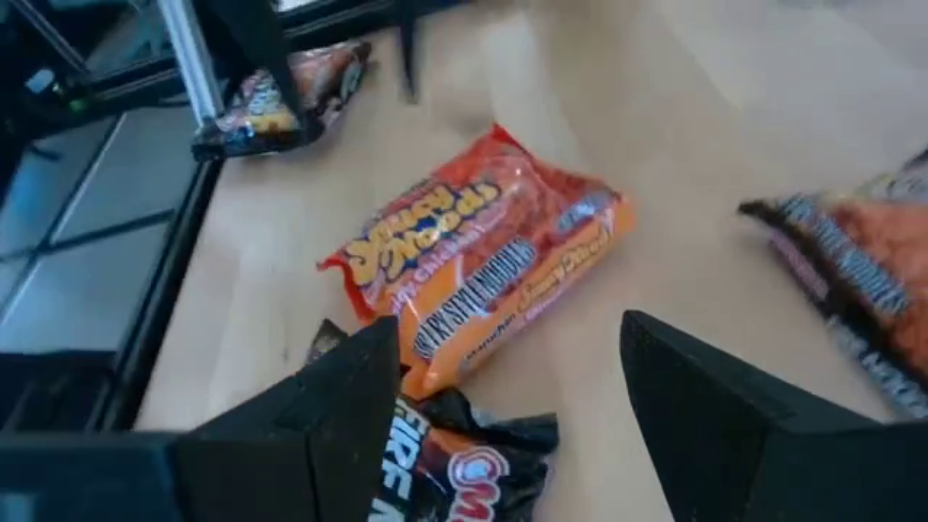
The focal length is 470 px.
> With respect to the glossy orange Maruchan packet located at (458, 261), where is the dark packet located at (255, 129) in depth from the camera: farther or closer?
farther
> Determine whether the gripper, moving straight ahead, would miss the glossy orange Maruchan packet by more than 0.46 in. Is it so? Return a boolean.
True
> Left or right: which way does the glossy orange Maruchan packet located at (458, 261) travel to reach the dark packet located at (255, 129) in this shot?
left
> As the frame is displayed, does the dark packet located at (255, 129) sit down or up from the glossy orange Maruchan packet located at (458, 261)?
up
